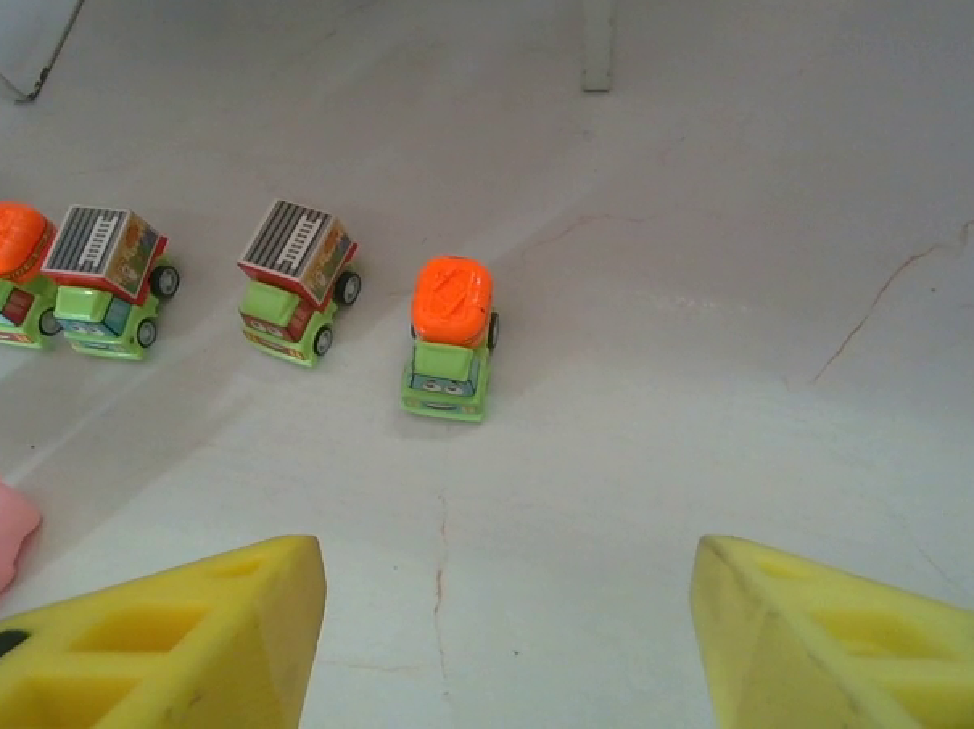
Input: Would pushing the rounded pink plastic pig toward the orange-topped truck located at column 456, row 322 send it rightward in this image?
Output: yes
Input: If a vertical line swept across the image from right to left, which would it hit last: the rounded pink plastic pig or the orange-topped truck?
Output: the rounded pink plastic pig
